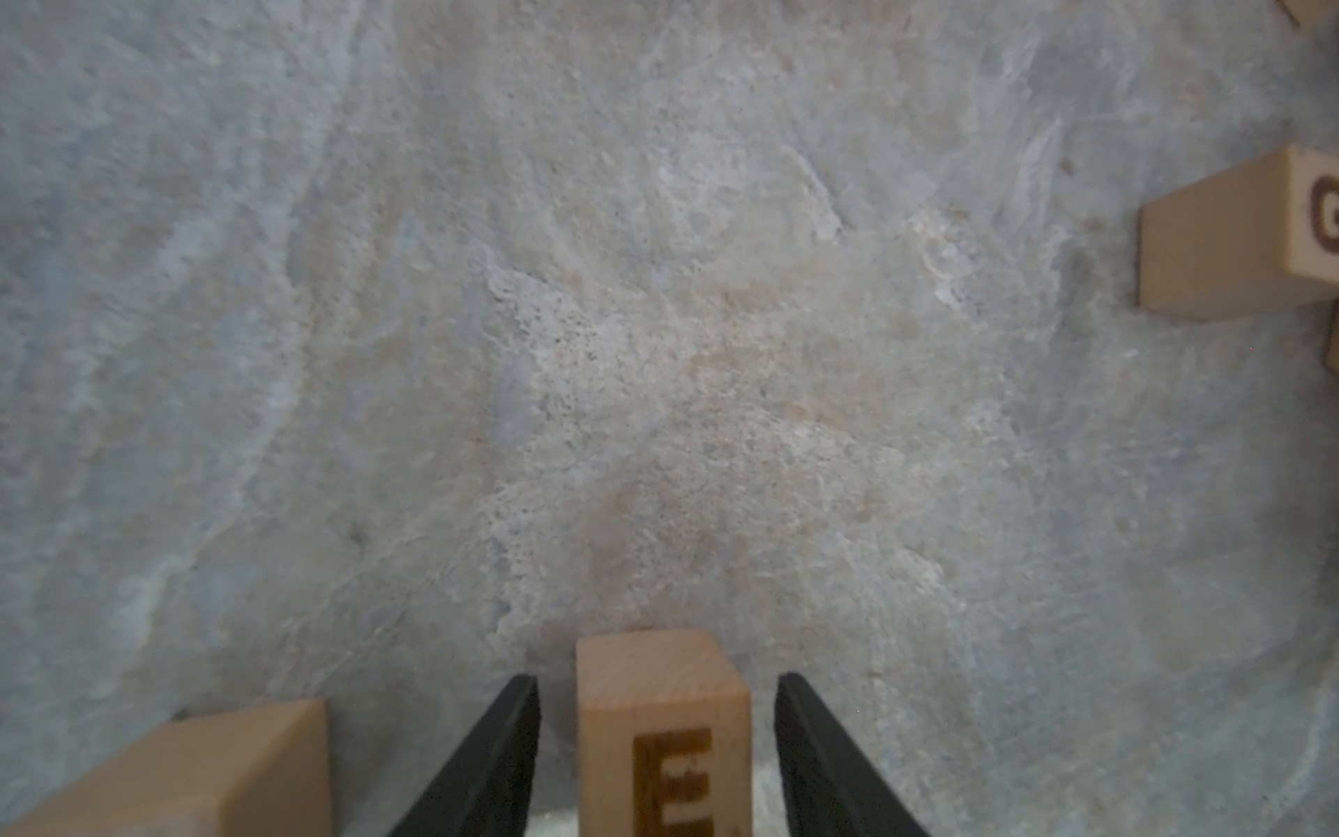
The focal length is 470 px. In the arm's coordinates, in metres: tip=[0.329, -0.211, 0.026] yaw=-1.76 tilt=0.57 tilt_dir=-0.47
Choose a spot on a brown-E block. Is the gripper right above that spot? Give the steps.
Brown-E block: at (662, 692)
Spot straight below the gripper: (660, 689)
Error right in the image ≈ -0.002 m
Error up in the image ≈ 0.007 m
Image right, in the arm's axes = (cos(yaw), sin(yaw)) = (cos(-1.76), sin(-1.76)) = (-0.188, -0.982)
Image up, in the arm's axes = (-sin(yaw), cos(yaw)) = (0.982, -0.188)
Move = error right × image right + error up × image up = -0.002 × (-0.188, -0.982) + 0.007 × (0.982, -0.188) = (0.007, 0.001) m
Goal = tip + move = (0.329, -0.211) + (0.007, 0.001) = (0.336, -0.210) m
Length of the move = √(0.007² + 0.001²) = 0.007 m
Lined up (within 0.02 m)? 0.007 < 0.02, so yes
